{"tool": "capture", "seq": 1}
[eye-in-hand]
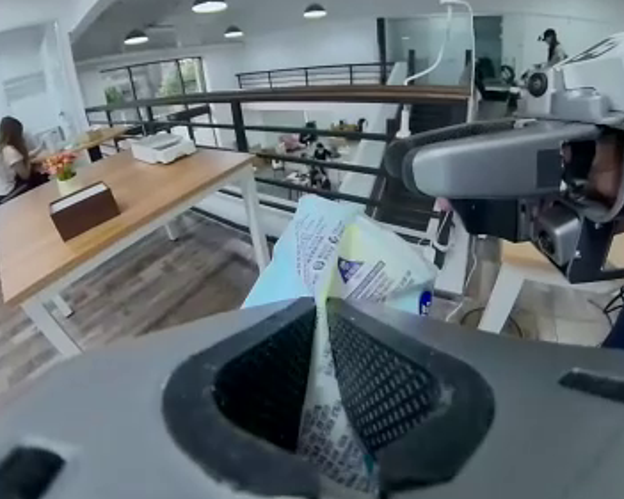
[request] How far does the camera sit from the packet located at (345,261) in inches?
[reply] 5.0 inches
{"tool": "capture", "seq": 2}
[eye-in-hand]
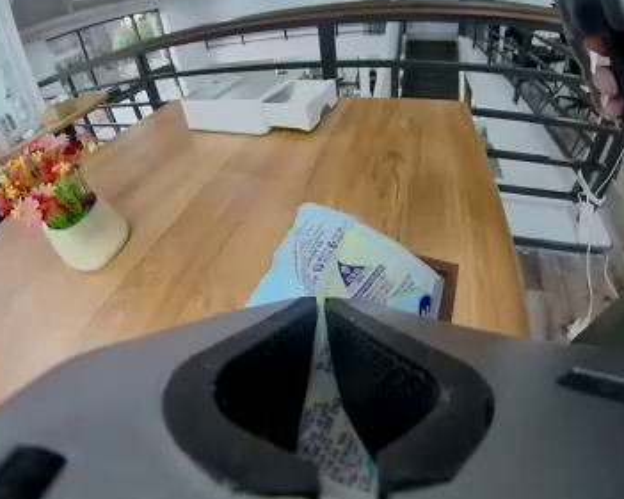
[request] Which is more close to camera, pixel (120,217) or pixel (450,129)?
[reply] pixel (120,217)
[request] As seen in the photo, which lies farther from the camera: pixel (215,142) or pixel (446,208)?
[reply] pixel (215,142)
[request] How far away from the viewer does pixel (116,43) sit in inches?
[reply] 142.2 inches
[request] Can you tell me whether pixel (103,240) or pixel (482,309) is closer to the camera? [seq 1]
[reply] pixel (103,240)
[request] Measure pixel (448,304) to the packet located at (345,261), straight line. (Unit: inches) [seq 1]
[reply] 49.3 inches
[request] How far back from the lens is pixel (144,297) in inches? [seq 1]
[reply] 58.1 inches
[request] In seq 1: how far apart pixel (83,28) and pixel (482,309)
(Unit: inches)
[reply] 188.7 inches
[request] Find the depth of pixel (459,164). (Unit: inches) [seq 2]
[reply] 14.6 inches
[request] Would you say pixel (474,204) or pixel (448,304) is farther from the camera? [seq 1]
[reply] pixel (448,304)
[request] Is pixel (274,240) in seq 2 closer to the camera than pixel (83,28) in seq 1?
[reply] yes
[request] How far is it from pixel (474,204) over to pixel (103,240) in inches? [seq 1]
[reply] 31.3 inches
